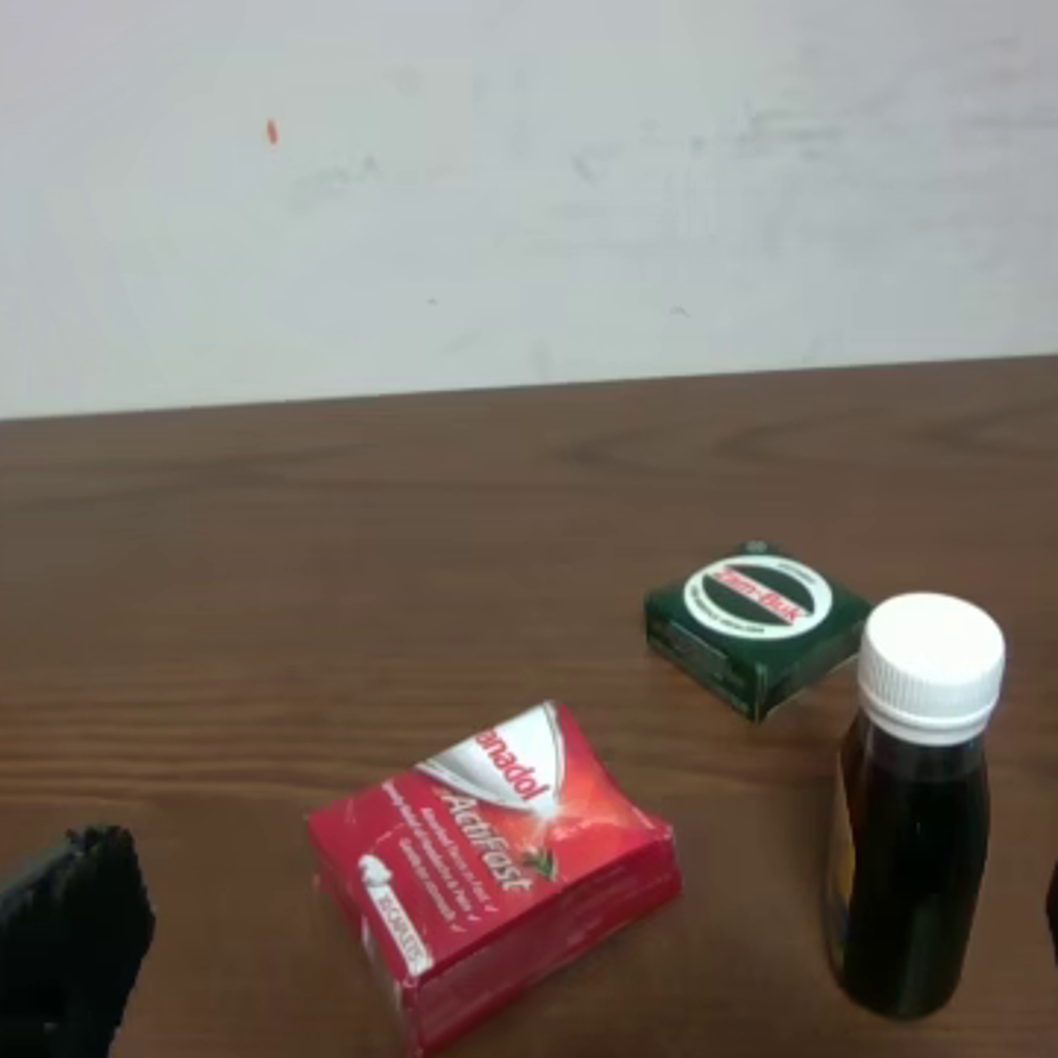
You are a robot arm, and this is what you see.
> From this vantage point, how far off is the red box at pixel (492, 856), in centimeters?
The red box at pixel (492, 856) sits about 26.2 centimeters away.
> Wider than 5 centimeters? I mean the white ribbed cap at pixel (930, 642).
No.
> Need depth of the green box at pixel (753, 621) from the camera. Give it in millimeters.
It's 357 millimeters away.
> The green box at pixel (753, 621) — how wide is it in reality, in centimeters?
I'd estimate 6.4 centimeters.
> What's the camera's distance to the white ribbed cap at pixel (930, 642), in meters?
Looks like 0.207 meters.
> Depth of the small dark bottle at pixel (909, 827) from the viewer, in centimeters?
The depth is 21.7 centimeters.
